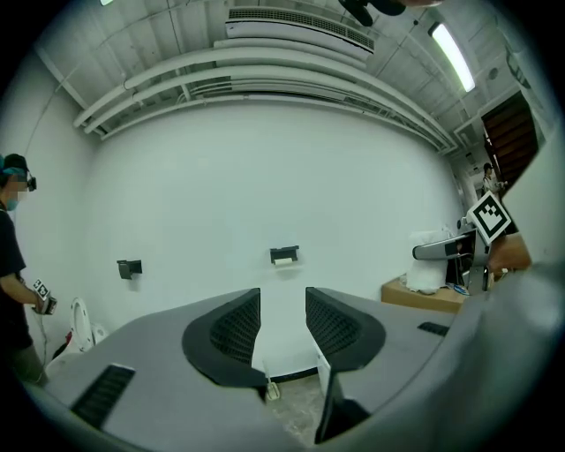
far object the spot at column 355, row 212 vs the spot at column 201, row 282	the spot at column 355, row 212
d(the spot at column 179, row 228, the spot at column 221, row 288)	51 cm
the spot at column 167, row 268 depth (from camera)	73 cm
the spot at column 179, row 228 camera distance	79 cm
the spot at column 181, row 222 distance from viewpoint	80 cm
